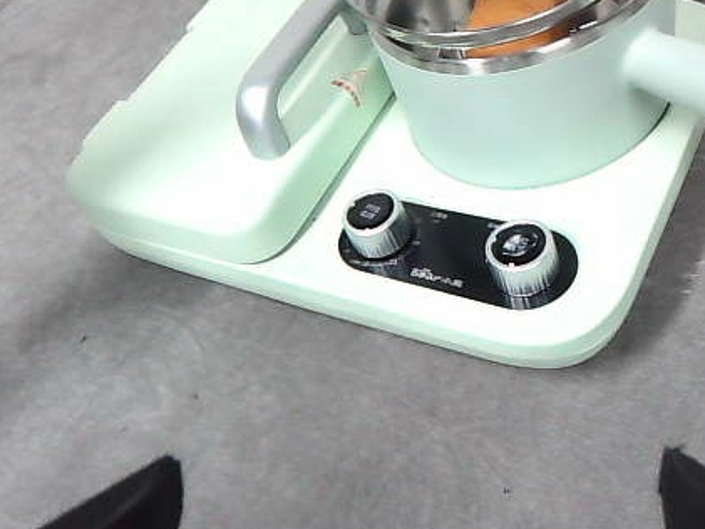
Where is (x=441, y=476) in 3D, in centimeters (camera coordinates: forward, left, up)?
(37.6, -4.5, -10.7)

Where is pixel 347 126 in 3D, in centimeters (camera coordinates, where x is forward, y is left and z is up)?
(45.6, 0.3, 8.2)

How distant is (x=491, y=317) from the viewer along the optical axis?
0.360 meters

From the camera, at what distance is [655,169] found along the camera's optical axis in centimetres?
37.7

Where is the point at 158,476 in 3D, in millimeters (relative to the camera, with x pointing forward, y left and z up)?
(114, 29, -32)

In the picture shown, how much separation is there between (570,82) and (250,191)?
182 millimetres

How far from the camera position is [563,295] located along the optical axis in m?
0.352

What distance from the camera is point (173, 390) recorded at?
47.2 centimetres

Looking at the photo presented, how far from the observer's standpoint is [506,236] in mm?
363

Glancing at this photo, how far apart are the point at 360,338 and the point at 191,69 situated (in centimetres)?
21.8

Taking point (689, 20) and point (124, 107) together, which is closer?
point (689, 20)

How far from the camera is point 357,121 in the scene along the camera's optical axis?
1.516 ft

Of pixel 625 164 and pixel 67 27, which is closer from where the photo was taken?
pixel 625 164

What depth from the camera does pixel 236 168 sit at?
17.40 inches

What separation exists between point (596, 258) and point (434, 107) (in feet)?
0.363

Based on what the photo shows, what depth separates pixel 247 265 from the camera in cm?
44.3

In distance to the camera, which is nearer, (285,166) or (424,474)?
(424,474)

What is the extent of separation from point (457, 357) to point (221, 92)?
22.5 centimetres

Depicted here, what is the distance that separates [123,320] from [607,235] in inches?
12.87

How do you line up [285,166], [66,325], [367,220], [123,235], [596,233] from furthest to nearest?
[66,325], [123,235], [285,166], [367,220], [596,233]

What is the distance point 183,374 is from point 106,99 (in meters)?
0.334

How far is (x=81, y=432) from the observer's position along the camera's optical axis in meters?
0.476

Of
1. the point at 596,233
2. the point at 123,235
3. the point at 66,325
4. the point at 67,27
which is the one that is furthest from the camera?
the point at 67,27
